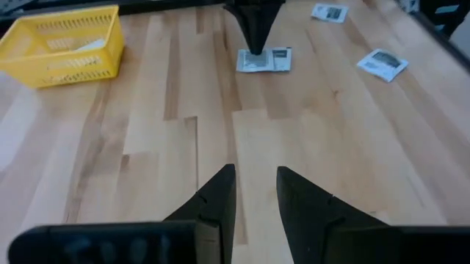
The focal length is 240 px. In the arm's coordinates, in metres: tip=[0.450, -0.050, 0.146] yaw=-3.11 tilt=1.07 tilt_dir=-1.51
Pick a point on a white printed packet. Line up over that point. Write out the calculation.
White printed packet: pixel (380, 63)
Where the gripper would land: (258, 252)
Offset right in the image ~ 0.182 m
Offset up in the image ~ 0.231 m
Image right, in the arm's axes = (cos(yaw), sin(yaw)) = (cos(-3.11), sin(-3.11)) = (-1.000, -0.032)
Image up, in the arm's axes = (-sin(yaw), cos(yaw)) = (0.032, -1.000)
Move = offset right * image right + offset up * image up = 0.182 * (-1.000, -0.032) + 0.231 * (0.032, -1.000) = (-0.175, -0.237) m
Goal = tip + move = (0.450, -0.050) + (-0.175, -0.237) = (0.275, -0.287) m
Distance to move = sqrt((-0.175)**2 + (-0.237)**2) = 0.295 m
Lined up before moving (within 0.02 m)? 0.295 >= 0.02, so no
